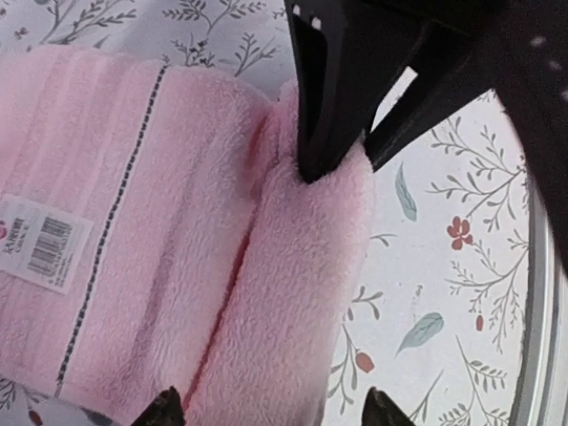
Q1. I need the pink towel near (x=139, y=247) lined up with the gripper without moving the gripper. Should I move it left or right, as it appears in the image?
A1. right

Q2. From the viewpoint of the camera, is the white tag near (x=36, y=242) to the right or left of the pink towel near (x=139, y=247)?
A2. left

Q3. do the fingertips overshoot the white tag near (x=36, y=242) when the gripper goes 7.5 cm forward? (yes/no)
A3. yes

